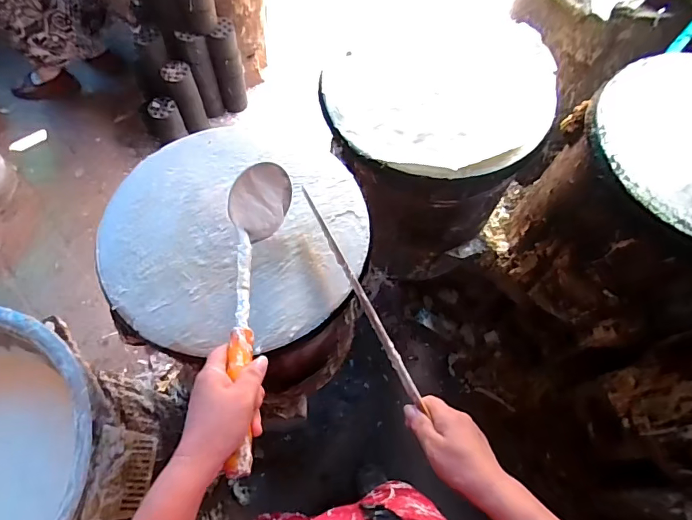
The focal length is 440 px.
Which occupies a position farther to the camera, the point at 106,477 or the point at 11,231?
the point at 11,231

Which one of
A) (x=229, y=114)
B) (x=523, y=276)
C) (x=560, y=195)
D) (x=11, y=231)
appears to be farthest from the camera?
(x=229, y=114)

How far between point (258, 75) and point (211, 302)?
1.588 metres

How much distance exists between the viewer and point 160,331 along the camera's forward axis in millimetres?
553

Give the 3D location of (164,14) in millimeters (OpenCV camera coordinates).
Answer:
(-612, -822, 1531)

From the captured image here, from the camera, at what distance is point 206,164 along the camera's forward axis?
26.58 inches

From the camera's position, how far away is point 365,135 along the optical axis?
2.342 ft

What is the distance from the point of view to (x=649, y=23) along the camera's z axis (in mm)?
909

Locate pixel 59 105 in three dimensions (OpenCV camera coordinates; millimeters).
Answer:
(-1204, -642, 1871)

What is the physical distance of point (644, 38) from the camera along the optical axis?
36.22 inches

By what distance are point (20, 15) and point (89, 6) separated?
250 millimetres

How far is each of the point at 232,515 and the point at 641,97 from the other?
1.302 m

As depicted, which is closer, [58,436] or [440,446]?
[440,446]

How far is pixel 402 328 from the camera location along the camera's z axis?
1.424m

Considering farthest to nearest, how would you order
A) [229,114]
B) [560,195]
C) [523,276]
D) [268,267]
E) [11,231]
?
[229,114]
[11,231]
[523,276]
[560,195]
[268,267]

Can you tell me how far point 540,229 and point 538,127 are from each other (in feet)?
0.832

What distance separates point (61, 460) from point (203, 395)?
1.809 feet

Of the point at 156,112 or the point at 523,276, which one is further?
the point at 156,112

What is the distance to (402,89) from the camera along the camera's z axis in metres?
0.740

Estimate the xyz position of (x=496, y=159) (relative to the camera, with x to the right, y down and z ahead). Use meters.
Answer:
(0.226, -0.149, 0.685)

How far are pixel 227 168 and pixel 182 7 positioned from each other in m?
1.146

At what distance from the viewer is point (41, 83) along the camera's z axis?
6.030 ft

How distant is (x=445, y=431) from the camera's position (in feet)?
1.481
